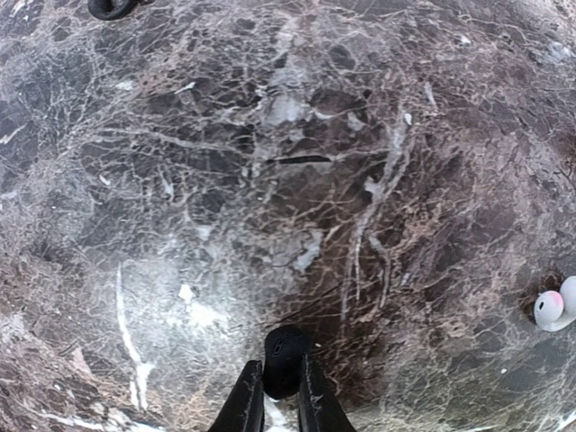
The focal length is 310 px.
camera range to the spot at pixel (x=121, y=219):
113 millimetres.
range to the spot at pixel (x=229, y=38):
103 millimetres.
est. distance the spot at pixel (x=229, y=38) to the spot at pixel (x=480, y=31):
101 millimetres.
